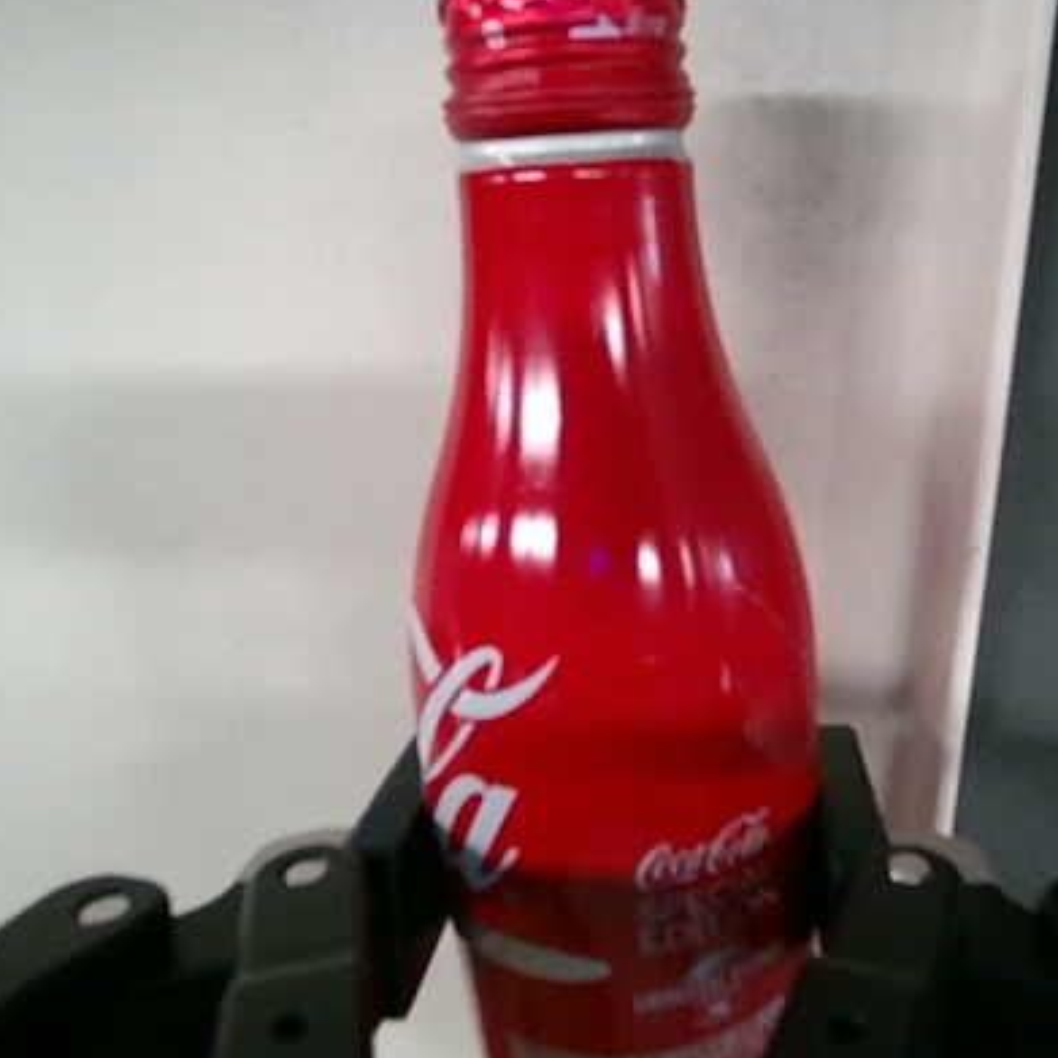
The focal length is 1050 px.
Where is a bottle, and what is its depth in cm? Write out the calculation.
Location: (612, 639)
Endpoints: (426, 523), (782, 507)
Size in the image = √((782 - 426)² + (523 - 507)²) = 356 px
True size ≈ 4.0 cm
Depth = focal length × true size / size in the image = 1050 × 4.0 / 356 = 11.8 cm
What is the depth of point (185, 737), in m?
0.196
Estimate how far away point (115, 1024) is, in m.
0.095
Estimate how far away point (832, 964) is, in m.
0.084
